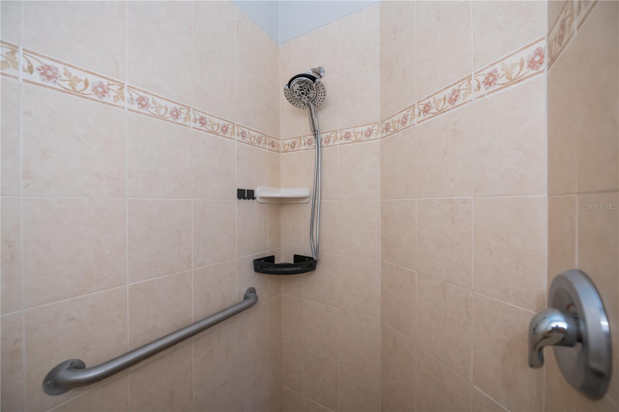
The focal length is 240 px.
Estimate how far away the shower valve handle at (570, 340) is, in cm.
37.5
